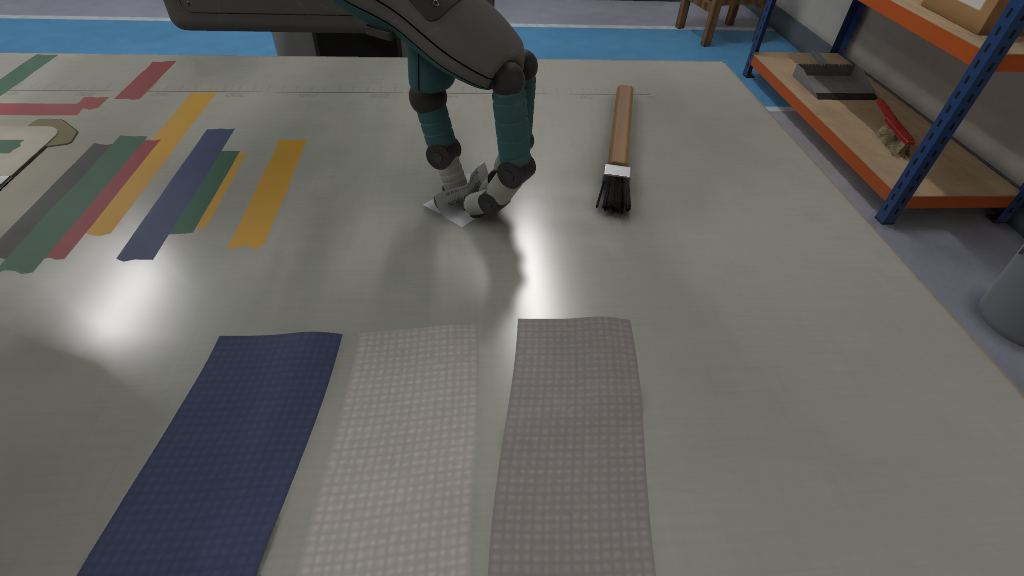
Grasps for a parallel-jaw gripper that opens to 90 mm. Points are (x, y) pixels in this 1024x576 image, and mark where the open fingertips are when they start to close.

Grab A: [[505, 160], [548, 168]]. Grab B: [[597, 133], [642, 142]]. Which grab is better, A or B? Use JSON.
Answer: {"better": "B", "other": "misses"}

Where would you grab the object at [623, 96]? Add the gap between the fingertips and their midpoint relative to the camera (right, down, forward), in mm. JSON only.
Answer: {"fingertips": [[591, 141], [645, 148]], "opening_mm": 34, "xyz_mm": [68, -91, 343]}

